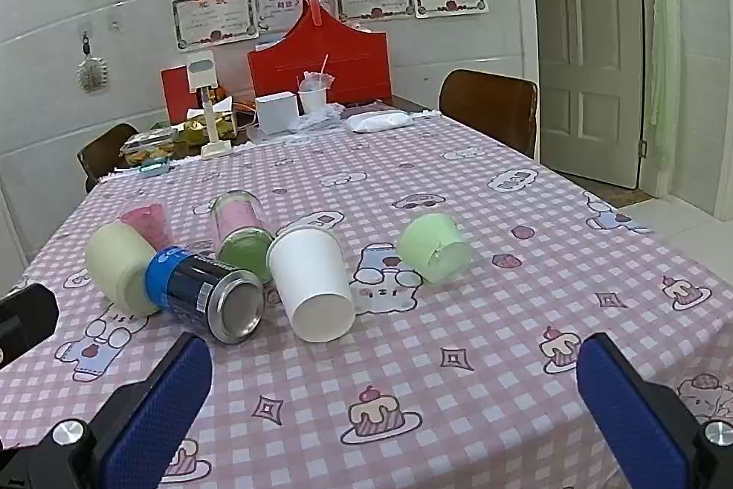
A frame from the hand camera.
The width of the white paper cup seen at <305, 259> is 59mm.
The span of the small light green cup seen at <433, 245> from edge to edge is 54mm.
